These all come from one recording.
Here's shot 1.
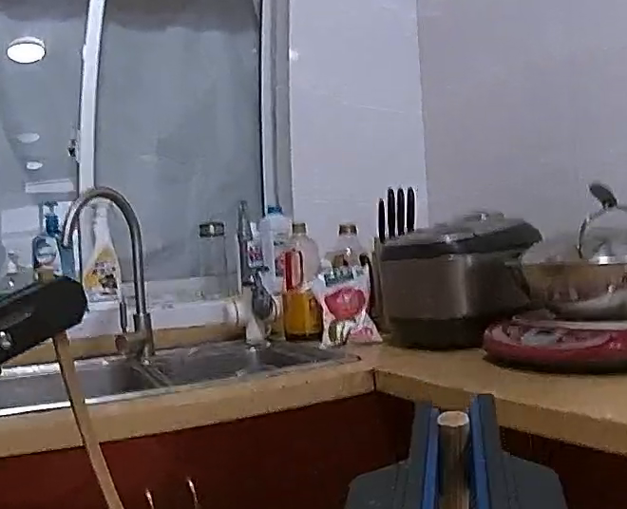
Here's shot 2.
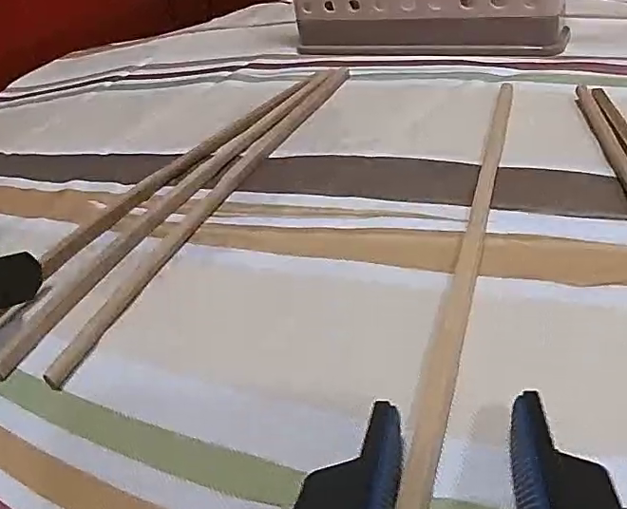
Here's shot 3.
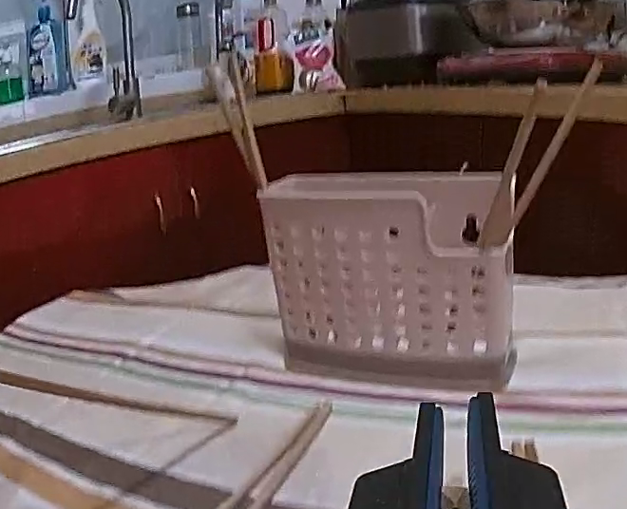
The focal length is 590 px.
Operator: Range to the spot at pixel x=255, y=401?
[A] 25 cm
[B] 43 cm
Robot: [B] 43 cm
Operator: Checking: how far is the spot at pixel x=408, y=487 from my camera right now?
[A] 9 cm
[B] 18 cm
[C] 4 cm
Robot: [A] 9 cm
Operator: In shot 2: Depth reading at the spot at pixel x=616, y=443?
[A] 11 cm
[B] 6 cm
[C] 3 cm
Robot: [A] 11 cm
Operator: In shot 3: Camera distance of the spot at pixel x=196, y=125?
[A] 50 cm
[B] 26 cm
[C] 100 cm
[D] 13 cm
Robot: [C] 100 cm
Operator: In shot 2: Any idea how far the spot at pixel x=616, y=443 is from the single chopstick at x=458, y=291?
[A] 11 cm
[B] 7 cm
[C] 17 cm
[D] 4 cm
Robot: [B] 7 cm
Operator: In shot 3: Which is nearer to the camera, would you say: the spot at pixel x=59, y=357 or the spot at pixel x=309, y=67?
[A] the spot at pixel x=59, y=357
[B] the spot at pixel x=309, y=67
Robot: [A] the spot at pixel x=59, y=357
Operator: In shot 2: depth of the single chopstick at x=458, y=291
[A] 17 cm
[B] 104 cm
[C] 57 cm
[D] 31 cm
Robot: [A] 17 cm
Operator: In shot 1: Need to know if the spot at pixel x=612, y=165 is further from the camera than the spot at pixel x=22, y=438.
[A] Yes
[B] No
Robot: [A] Yes
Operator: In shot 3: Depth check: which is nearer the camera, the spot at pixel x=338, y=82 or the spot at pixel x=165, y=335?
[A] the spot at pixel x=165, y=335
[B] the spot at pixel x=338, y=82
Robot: [A] the spot at pixel x=165, y=335
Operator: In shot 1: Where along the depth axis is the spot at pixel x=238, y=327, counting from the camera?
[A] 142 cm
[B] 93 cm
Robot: [A] 142 cm
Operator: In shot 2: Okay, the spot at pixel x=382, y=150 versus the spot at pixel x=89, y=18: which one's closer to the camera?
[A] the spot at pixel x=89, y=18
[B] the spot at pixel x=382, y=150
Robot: [B] the spot at pixel x=382, y=150
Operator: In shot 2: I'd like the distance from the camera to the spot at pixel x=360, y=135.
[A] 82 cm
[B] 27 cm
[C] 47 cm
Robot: [B] 27 cm
